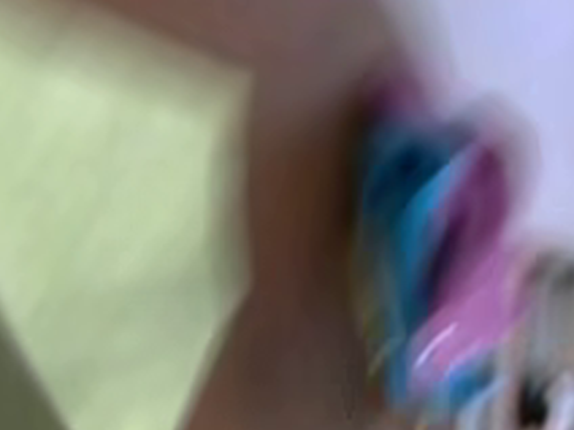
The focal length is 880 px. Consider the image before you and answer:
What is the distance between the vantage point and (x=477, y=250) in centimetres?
61.9

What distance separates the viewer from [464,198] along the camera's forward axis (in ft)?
2.047

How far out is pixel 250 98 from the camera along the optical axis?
1.386 ft

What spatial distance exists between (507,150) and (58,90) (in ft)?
1.433

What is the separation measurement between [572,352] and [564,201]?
0.347 meters

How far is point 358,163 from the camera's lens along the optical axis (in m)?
0.581

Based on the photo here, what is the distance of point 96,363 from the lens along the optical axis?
31.1 centimetres

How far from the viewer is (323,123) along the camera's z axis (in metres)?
0.519

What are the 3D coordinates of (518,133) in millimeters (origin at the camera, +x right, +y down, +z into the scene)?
(242, -83, 935)

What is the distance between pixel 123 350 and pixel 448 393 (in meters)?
0.422

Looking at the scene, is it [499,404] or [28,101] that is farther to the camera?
[499,404]

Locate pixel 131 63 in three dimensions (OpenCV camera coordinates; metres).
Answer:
(-0.056, -0.054, 0.325)

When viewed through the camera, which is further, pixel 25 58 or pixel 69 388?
pixel 69 388

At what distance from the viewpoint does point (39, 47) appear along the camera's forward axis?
10.91 inches

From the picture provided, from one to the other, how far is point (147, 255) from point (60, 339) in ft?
0.195

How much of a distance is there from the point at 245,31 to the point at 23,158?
0.561ft

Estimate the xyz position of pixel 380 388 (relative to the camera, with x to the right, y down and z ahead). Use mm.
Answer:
(71, 132, 659)

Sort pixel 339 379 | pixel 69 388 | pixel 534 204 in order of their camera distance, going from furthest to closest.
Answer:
1. pixel 534 204
2. pixel 339 379
3. pixel 69 388

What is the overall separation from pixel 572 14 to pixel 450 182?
22.5cm

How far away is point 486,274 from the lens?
63.1 cm

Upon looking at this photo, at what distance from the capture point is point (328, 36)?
516 millimetres

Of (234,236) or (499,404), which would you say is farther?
(499,404)

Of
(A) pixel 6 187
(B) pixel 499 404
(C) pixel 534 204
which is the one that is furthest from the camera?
(B) pixel 499 404
